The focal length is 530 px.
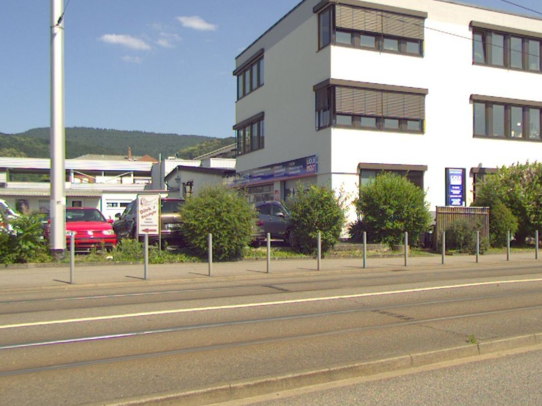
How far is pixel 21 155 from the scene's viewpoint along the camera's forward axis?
7048 cm

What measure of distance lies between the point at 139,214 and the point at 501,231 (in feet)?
49.1

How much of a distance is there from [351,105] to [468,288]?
49.6 feet

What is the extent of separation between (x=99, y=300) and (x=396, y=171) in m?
18.6

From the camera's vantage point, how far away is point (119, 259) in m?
13.7

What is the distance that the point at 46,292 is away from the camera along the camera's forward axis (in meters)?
9.05

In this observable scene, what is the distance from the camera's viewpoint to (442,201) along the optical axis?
25.3 meters

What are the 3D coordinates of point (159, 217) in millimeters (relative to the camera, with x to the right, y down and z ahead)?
(-3285, 423, 15738)

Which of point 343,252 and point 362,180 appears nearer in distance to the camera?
point 343,252

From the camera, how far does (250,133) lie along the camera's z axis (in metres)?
32.2

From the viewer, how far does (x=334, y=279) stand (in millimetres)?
10759

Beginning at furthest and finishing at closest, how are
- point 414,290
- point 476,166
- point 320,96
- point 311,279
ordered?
point 476,166 > point 320,96 > point 311,279 > point 414,290

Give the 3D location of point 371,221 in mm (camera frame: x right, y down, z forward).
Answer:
(3748, 671, 19893)

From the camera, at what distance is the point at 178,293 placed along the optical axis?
29.3 ft

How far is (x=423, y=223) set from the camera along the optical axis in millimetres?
19695

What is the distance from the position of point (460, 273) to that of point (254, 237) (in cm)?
720

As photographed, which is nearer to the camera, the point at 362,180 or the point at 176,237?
the point at 176,237

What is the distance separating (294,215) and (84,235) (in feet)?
20.5

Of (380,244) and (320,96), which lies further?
(320,96)

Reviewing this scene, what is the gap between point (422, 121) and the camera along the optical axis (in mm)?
24930

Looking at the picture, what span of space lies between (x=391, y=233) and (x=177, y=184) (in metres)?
32.7

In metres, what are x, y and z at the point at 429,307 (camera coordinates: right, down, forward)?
(2.27, 1.44, 7.60)

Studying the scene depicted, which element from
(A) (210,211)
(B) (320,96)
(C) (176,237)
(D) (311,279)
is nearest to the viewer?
(D) (311,279)
